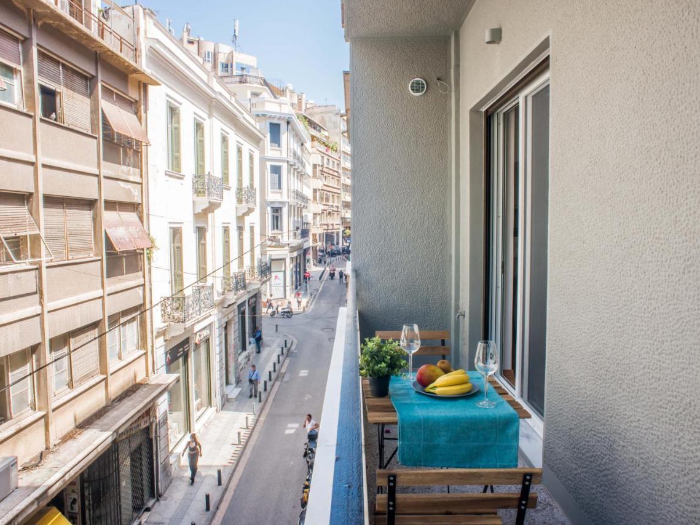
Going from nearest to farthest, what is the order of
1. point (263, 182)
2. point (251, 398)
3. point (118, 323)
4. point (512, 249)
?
point (512, 249)
point (118, 323)
point (251, 398)
point (263, 182)

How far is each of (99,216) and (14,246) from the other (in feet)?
8.23

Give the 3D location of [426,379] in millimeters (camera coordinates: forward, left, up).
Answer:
(3030, -432, -659)

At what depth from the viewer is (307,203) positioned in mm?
48171

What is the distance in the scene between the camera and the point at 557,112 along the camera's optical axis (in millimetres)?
2896

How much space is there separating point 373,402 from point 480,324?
2.45 meters

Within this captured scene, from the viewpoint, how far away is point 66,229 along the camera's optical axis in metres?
10.2

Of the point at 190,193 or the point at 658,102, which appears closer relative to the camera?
the point at 658,102

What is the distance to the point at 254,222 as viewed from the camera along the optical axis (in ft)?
80.2

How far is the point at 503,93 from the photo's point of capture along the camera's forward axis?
171 inches

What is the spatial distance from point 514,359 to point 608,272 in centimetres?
235

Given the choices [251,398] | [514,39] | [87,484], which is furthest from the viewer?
[251,398]

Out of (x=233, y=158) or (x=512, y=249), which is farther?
(x=233, y=158)

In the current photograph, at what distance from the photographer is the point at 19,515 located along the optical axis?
753 cm

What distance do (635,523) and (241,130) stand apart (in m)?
21.4

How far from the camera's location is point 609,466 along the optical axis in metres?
2.39

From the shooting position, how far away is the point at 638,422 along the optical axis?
212cm

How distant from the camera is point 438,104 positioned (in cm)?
588

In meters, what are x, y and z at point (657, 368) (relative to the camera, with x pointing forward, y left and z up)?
(1.97, -1.13, -0.39)

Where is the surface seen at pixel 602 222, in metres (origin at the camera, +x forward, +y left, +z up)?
(2.39, -1.12, 0.18)

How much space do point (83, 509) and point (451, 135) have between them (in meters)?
9.19

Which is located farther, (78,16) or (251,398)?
(251,398)

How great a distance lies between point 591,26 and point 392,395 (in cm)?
210
